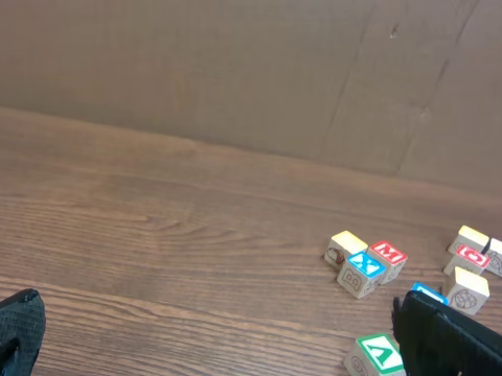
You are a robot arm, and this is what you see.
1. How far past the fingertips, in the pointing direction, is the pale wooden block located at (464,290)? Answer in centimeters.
approximately 18.7 cm
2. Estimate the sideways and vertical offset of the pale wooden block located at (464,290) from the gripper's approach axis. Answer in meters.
right: 0.248 m / down: 0.167 m
